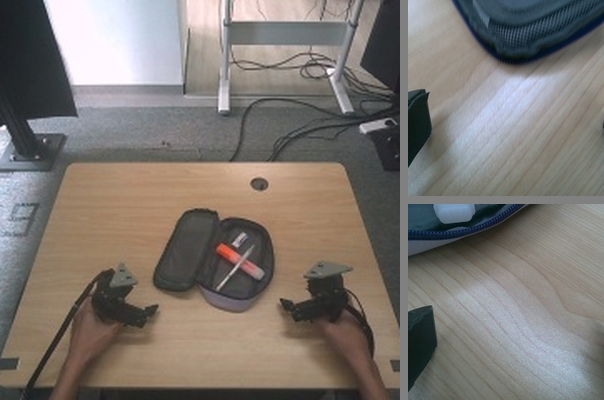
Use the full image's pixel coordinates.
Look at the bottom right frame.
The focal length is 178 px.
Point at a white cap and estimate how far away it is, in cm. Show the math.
Location: (454, 212)
Edge pixels: (436, 213), (473, 213)
Span in the image = 473 - 436 = 37 px
Actual span: about 2.3 cm
Distance from the camera = focal length * actual span / span in the image = 178 * 2.3 / 37 = 11.1 cm
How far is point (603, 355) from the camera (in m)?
0.093
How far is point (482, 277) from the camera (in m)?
0.115
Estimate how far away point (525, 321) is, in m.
0.101
